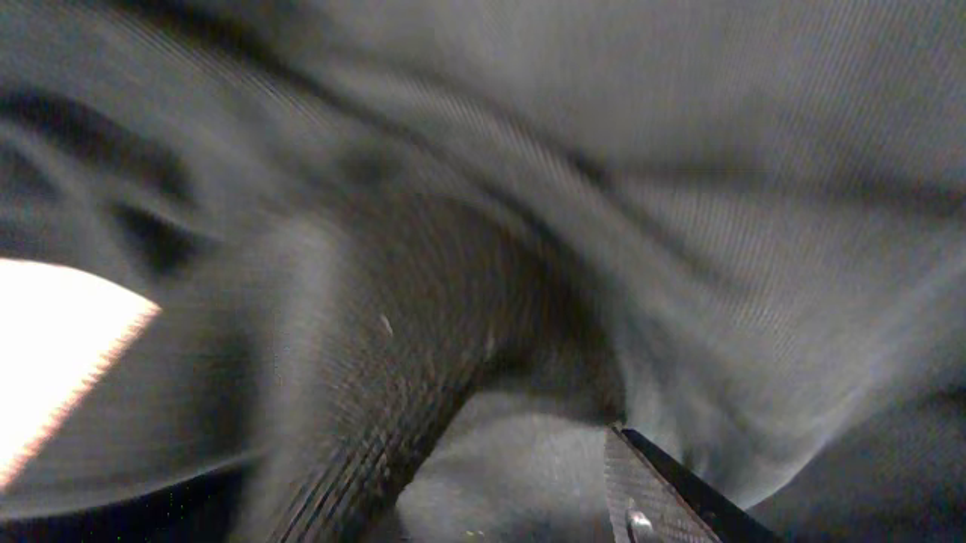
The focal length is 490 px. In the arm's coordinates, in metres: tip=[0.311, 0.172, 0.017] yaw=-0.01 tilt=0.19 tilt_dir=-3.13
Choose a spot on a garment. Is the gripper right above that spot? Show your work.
Garment: pixel (716, 142)
Spot straight below the gripper: (498, 369)
Error right in the image ≈ 0.037 m
Error up in the image ≈ 0.055 m
Image right, in the arm's axes = (cos(yaw), sin(yaw)) = (cos(-0.01), sin(-0.01)) = (1.000, -0.010)
Image up, in the arm's axes = (-sin(yaw), cos(yaw)) = (0.010, 1.000)
Move = error right × image right + error up × image up = 0.037 × (1.000, -0.010) + 0.055 × (0.010, 1.000) = (0.038, 0.055) m
Target = tip + move = (0.311, 0.172) + (0.038, 0.055) = (0.349, 0.227) m
Distance to move = √(0.038² + 0.055²) = 0.067 m
Lined up (within 0.02 m)? 0.067 ≥ 0.02, so no
